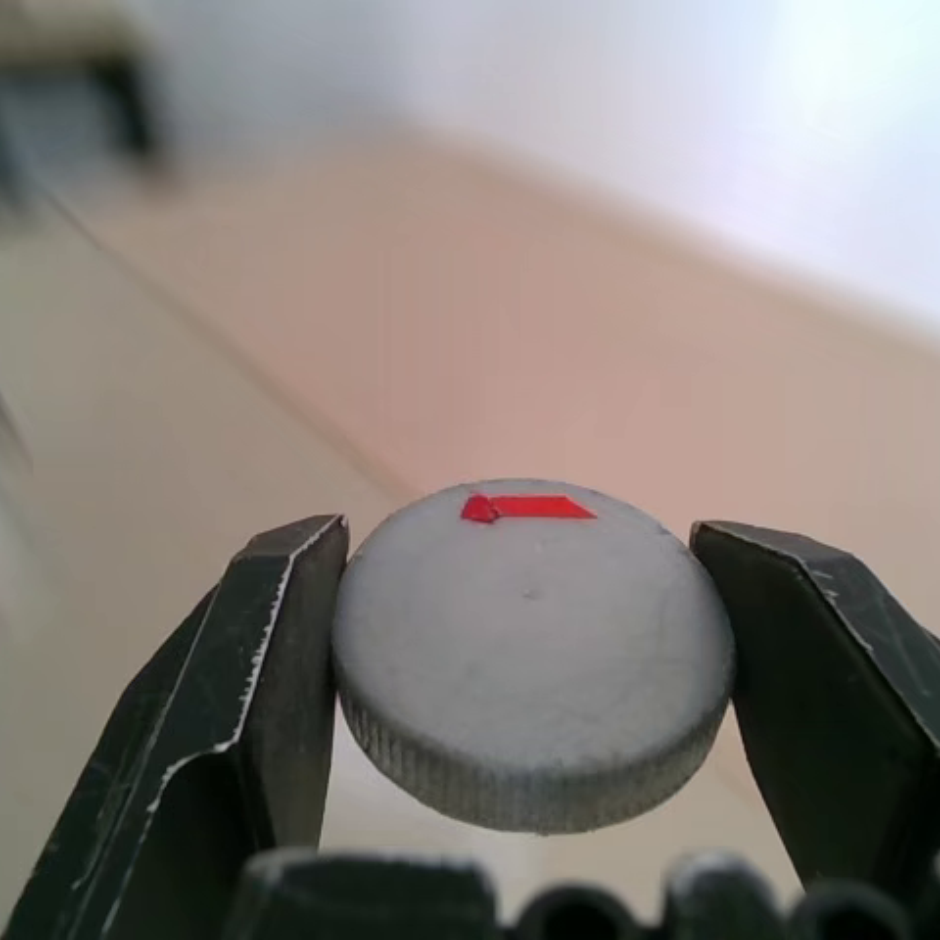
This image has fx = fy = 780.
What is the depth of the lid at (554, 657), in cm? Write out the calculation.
Real size ≈ 4.3 cm
Opposite edges: (335, 657), (733, 657)
Apparent size = 733 - 335 = 398 px
Distance = focal length × real size / apparent size = 780 × 4.3 / 398 = 8.4 cm
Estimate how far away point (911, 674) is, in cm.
6.3
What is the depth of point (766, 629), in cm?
8.0
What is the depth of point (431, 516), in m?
0.102
